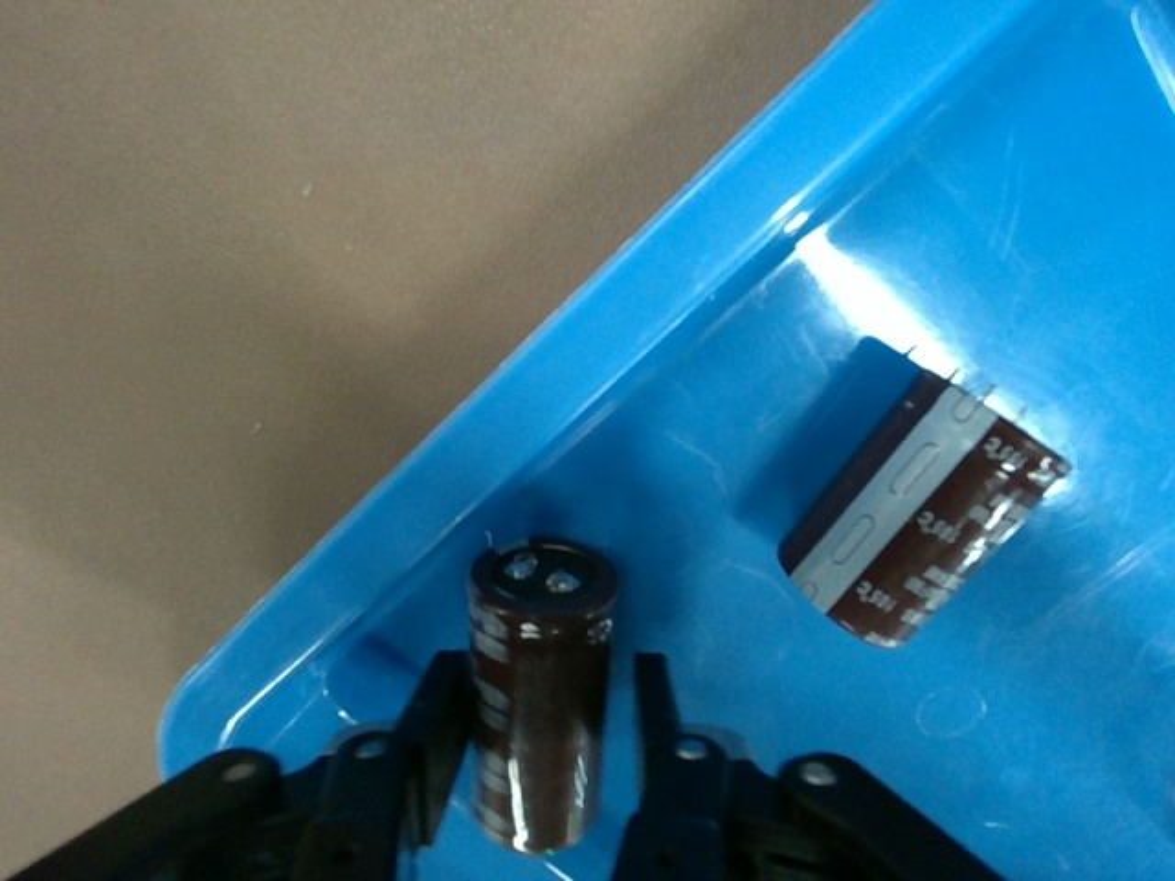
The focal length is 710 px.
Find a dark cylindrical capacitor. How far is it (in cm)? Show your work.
Position in the image: (540, 595)
Edges: (478, 696), (604, 696)
Span in the image = 604 - 478 = 126 px
Physical span ≈ 2.5 cm
Distance = focal length * physical span / span in the image = 710 * 2.5 / 126 = 14.1 cm
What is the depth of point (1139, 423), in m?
0.144
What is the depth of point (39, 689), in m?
0.177
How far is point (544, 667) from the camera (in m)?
0.133
